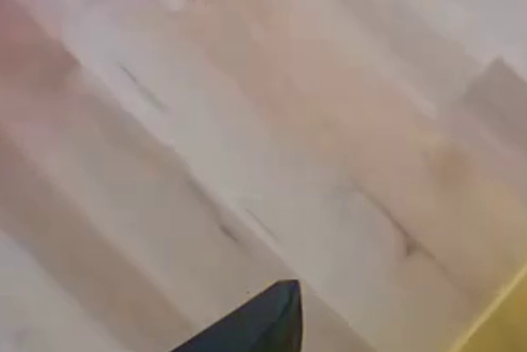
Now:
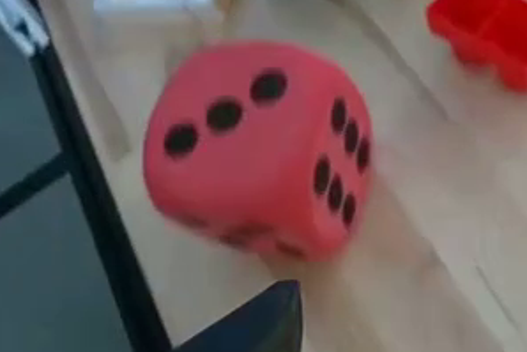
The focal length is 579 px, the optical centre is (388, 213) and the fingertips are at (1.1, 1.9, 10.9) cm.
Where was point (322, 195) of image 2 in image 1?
out of view
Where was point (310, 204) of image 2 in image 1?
out of view
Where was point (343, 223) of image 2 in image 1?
out of view
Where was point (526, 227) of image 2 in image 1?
[161, 14]
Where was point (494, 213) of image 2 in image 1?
[127, 6]
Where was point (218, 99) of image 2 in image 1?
out of view
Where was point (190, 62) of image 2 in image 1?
out of view
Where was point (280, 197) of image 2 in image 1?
out of view
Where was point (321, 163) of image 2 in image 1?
out of view
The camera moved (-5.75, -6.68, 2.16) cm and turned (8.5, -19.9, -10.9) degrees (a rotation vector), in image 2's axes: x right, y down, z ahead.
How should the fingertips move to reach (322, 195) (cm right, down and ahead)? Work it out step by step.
In image 1: out of view, so can't triangulate
Depth ≈ 24.8 cm
Right of the camera = (x - centre x) × depth / focal length = (322 - 388) × 24.8 / 579 = -2.8 cm
Down from the camera = (y - centre y) × depth / focal length = (195 - 213) × 24.8 / 579 = -0.8 cm
From the fingertips = (right, down, depth) - fingertips = (-2.8, -0.8, 24.8) - (1.1, 1.9, 10.9) = (-3.9, -2.7, 13.9) cm
Between the fingers? no
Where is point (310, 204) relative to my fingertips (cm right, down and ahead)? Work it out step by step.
In image 1: out of view, so can't triangulate
Depth ≈ 24.0 cm
Right of the camera = (x - centre x) × depth / focal length = (310 - 388) × 24.0 / 579 = -3.2 cm
Down from the camera = (y - centre y) × depth / focal length = (204 - 213) × 24.0 / 579 = -0.4 cm
From the fingertips = (right, down, depth) - fingertips = (-3.2, -0.4, 24.0) - (1.1, 1.9, 10.9) = (-4.3, -2.3, 13.1) cm
Between the fingers? no
